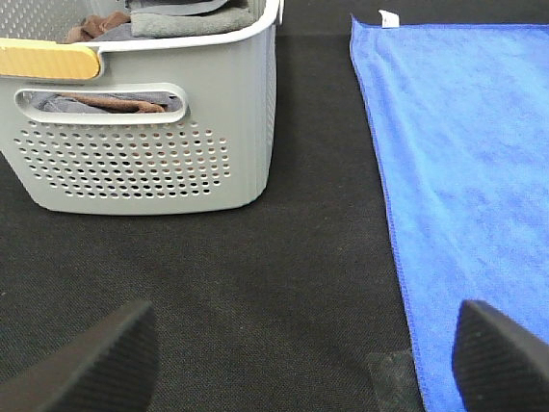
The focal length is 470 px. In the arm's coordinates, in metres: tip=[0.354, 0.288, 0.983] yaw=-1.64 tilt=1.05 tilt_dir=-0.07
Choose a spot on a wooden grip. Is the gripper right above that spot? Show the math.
Wooden grip: at (48, 60)
Going straight down, the gripper lands: below the picture
Error right in the picture ≈ -0.165 m
Error up in the picture ≈ 0.222 m
Picture right, in the arm's axes = (cos(yaw), sin(yaw)) = (cos(-1.64), sin(-1.64)) = (-0.069, -0.998)
Picture up, in the arm's axes = (-sin(yaw), cos(yaw)) = (0.998, -0.069)
Move = error right × picture right + error up × picture up = -0.165 × (-0.069, -0.998) + 0.222 × (0.998, -0.069) = (0.233, 0.149) m
Target = tip + move = (0.354, 0.288) + (0.233, 0.149) = (0.587, 0.437) m
Length of the move = √(0.233² + 0.149²) = 0.277 m
Lined up (within 0.02 m)? 0.277 ≥ 0.02, so no
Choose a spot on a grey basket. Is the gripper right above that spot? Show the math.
Grey basket: at (144, 144)
Going straight down, the gripper lands: below the picture
Error right in the picture ≈ -0.128 m
Error up in the picture ≈ 0.239 m
Picture right, in the arm's axes = (cos(yaw), sin(yaw)) = (cos(-1.64), sin(-1.64)) = (-0.069, -0.998)
Picture up, in the arm's axes = (-sin(yaw), cos(yaw)) = (0.998, -0.069)
Move = error right × picture right + error up × picture up = -0.128 × (-0.069, -0.998) + 0.239 × (0.998, -0.069) = (0.247, 0.111) m
Target = tip + move = (0.354, 0.288) + (0.247, 0.111) = (0.601, 0.399) m
Length of the move = √(0.247² + 0.111²) = 0.271 m
Lined up (within 0.02 m)? 0.271 ≥ 0.02, so no
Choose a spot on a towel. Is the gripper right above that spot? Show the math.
Towel: at (490, 182)
Going straight down, the gripper lands: below the picture
Error right in the picture ≈ 0.204 m
Error up in the picture ≈ 0.296 m
Picture right, in the arm's axes = (cos(yaw), sin(yaw)) = (cos(-1.64), sin(-1.64)) = (-0.069, -0.998)
Picture up, in the arm's axes = (-sin(yaw), cos(yaw)) = (0.998, -0.069)
Move = error right × picture right + error up × picture up = 0.204 × (-0.069, -0.998) + 0.296 × (0.998, -0.069) = (0.281, -0.224) m
Target = tip + move = (0.354, 0.288) + (0.281, -0.224) = (0.635, 0.064) m
Length of the move = √(0.281² + (-0.224)²) = 0.359 m
Lined up (within 0.02 m)? 0.359 ≥ 0.02, so no
